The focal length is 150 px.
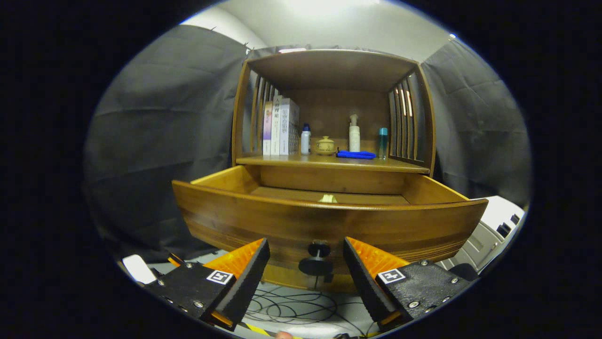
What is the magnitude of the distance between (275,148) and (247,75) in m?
0.33

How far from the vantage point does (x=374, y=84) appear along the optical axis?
19.90 inches

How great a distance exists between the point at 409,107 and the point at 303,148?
450 mm

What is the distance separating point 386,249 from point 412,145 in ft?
1.36

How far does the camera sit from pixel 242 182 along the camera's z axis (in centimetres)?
41.2

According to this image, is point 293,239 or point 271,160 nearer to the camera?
point 293,239

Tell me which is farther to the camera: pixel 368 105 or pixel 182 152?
pixel 182 152

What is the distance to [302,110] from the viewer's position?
2.220ft

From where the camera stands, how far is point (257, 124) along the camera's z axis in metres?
0.51

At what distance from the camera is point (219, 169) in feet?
2.97

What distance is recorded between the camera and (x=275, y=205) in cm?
16.0

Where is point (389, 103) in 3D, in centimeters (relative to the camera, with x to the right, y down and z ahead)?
(39.6, -39.1, 57.1)

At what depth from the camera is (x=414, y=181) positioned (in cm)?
35.7

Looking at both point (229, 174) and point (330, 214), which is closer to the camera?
point (330, 214)

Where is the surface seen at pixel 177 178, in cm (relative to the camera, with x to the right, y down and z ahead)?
(-73.8, 1.9, 66.6)

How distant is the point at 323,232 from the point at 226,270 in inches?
4.37

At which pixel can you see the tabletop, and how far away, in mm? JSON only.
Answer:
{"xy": [329, 163], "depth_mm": 367}

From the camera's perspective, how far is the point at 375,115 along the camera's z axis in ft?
2.03

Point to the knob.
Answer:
(316, 264)
